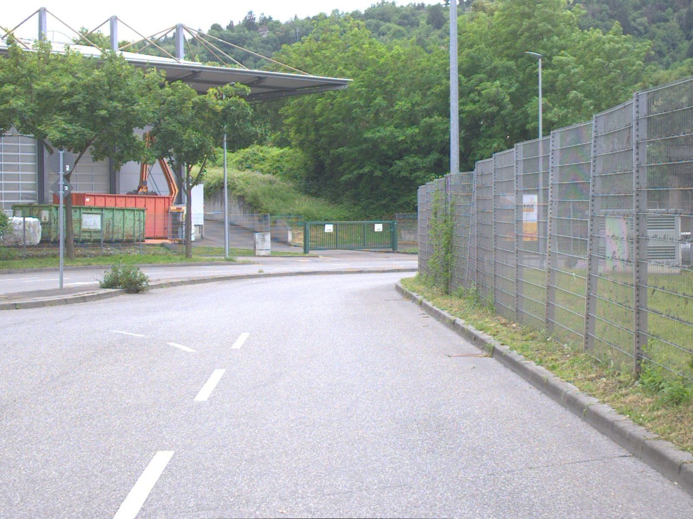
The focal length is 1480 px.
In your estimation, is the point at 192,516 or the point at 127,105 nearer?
the point at 192,516

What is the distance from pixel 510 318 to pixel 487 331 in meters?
2.08

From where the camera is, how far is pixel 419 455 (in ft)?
33.1

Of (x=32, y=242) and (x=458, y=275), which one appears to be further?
(x=32, y=242)

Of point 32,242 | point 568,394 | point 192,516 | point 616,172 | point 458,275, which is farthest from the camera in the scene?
point 32,242

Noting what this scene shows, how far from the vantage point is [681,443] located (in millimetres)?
9678

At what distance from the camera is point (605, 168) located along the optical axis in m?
15.1

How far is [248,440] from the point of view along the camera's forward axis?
34.9 ft

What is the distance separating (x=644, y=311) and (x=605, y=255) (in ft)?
7.11

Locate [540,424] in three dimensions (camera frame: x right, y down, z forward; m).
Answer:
(1.52, 1.28, 11.65)

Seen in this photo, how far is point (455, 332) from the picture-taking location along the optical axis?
2188 cm

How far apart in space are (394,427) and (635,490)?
9.72 feet

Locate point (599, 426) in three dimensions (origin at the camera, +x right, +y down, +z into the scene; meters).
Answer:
(1.97, 1.29, 11.58)

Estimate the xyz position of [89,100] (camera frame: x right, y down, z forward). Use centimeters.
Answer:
(-989, -610, 5689)

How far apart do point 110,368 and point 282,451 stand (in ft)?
19.8

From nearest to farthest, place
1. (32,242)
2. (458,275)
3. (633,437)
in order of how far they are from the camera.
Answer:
(633,437) → (458,275) → (32,242)

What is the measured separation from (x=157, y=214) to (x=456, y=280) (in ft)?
141

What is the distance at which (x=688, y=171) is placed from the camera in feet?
37.4

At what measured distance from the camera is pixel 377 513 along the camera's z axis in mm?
8007

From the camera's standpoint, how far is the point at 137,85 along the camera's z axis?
58085 millimetres

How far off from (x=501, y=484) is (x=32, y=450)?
3276 millimetres

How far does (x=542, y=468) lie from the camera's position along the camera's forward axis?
9486 millimetres
